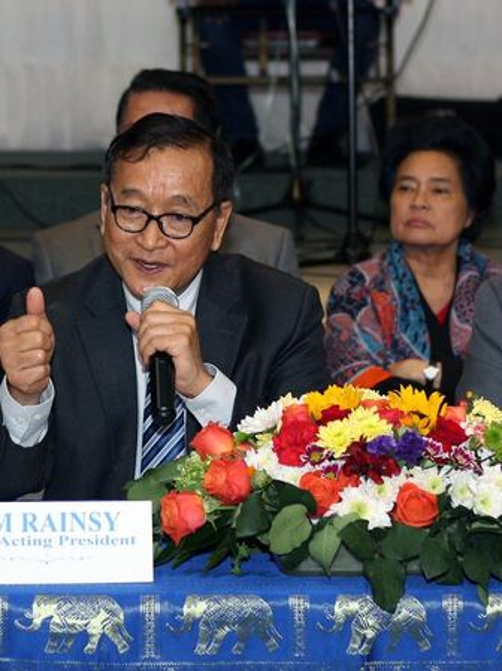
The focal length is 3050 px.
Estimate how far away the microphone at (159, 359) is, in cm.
450.8
